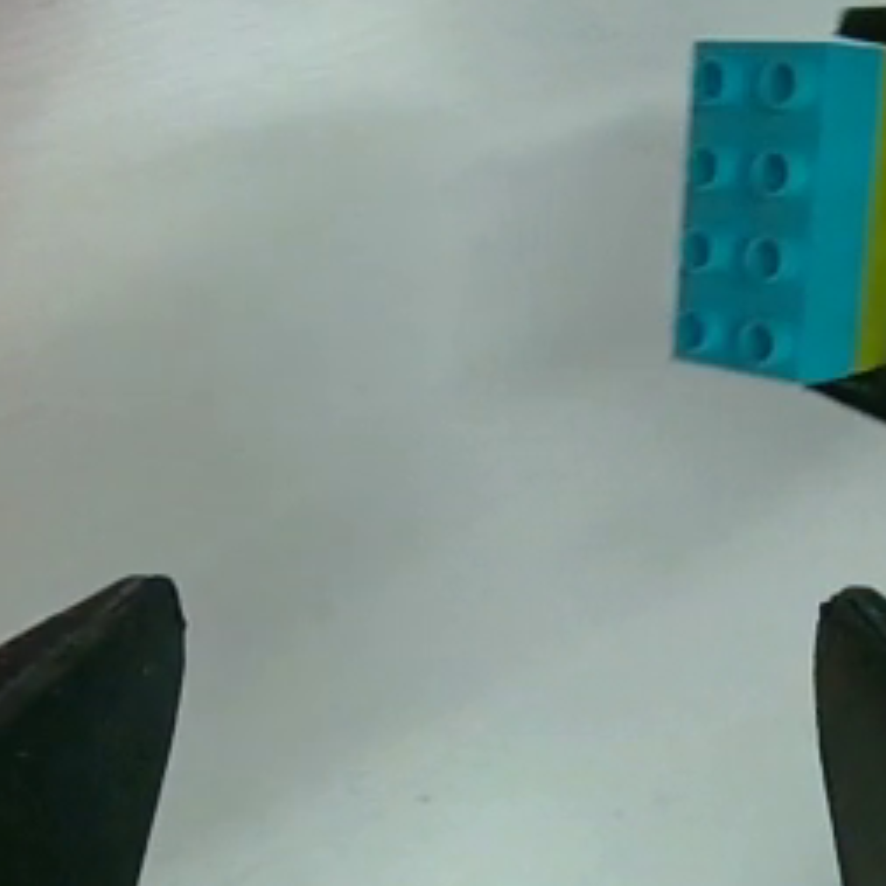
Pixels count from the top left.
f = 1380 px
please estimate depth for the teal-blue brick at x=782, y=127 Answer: 250 millimetres
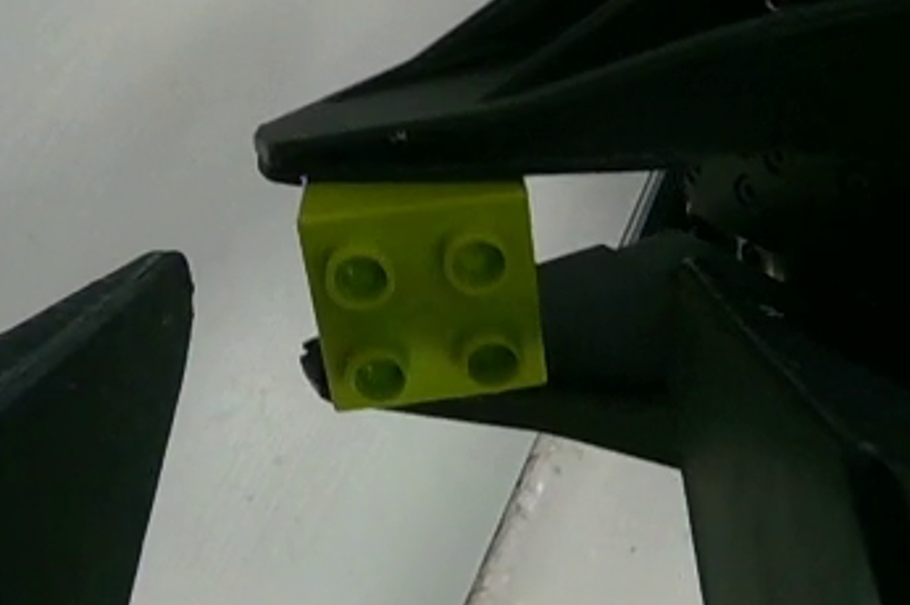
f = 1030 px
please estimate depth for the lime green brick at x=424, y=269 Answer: 138 millimetres
